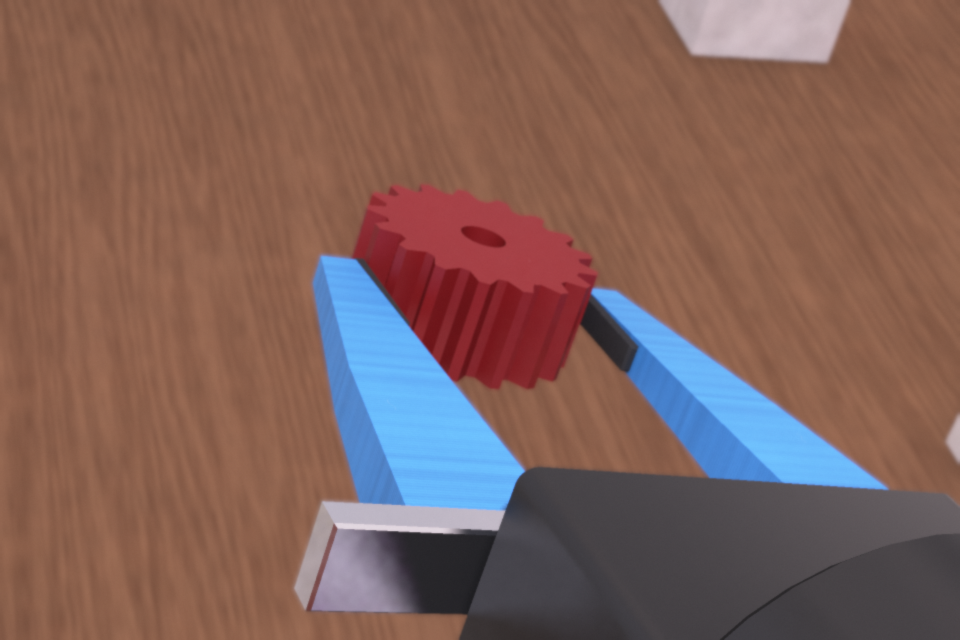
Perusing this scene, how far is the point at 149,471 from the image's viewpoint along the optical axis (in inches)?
69.96

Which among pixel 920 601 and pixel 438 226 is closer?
pixel 920 601

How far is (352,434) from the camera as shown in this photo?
0.914ft

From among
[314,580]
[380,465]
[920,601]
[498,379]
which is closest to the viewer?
[920,601]

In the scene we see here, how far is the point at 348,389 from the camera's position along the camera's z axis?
0.285 metres

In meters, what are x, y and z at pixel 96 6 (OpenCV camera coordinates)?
(-0.498, -0.407, 2.424)

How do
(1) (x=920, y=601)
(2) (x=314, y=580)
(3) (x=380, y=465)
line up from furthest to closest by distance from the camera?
(3) (x=380, y=465) → (2) (x=314, y=580) → (1) (x=920, y=601)

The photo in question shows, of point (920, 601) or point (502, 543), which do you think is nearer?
point (920, 601)

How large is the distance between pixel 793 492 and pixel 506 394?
5.637ft

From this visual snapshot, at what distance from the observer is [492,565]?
24.8 cm

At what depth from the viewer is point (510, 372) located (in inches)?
13.11

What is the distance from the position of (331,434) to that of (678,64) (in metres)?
0.993

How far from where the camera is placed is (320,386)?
192.6cm

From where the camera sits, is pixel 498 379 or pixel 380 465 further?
pixel 498 379

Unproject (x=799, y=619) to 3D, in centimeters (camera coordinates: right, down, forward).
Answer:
(3.6, 3.4, 21.0)

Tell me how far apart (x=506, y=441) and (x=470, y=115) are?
62.4cm

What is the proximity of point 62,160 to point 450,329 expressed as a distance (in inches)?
74.23

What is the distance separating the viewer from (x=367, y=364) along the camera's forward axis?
11.38 inches

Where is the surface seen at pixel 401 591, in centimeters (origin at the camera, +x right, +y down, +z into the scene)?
(-1.0, 3.6, 24.7)

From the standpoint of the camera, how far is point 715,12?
103.08 inches

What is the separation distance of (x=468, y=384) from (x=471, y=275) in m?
1.659

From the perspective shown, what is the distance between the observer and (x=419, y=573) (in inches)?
9.71

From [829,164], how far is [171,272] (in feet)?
3.106
